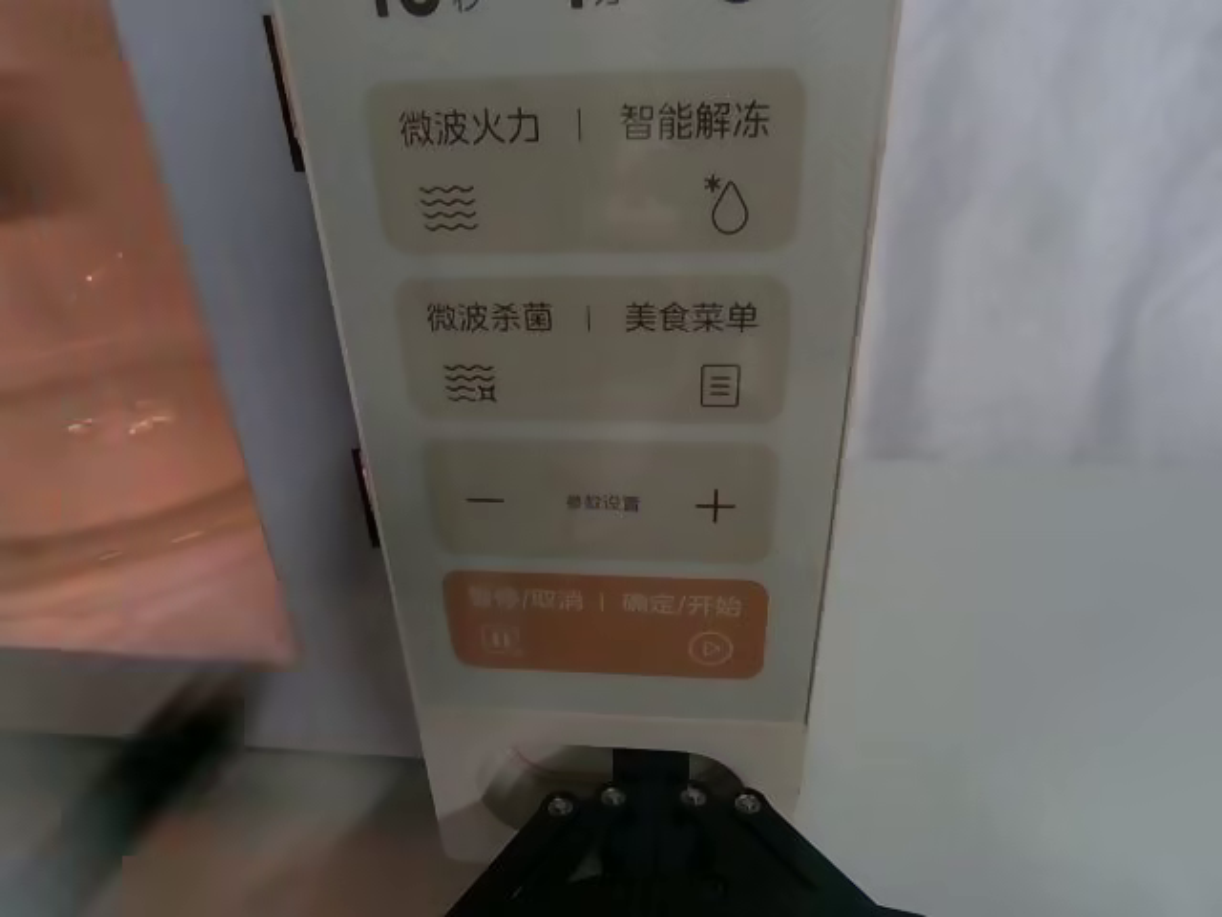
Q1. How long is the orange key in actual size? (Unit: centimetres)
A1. 6

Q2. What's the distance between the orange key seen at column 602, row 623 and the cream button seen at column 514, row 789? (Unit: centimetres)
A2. 5

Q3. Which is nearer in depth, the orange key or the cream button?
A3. orange key

